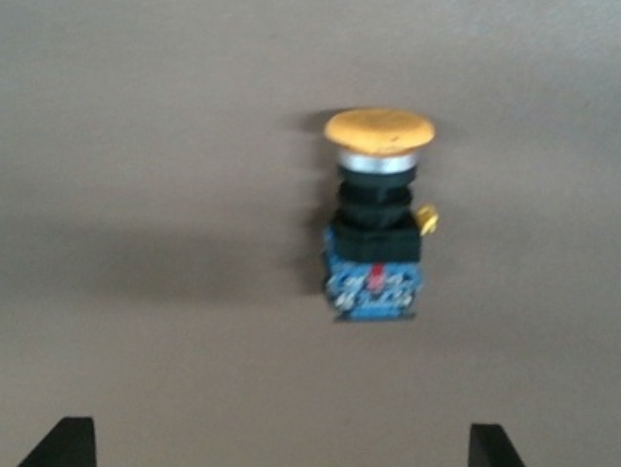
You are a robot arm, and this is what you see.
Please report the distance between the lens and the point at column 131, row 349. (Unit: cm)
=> 27 centimetres
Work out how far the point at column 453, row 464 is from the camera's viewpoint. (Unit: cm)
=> 31 centimetres
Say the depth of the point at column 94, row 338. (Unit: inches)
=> 11 inches
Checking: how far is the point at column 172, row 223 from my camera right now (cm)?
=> 25 centimetres
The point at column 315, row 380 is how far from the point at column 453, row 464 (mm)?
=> 84 millimetres
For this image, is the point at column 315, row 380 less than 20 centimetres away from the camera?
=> Nope
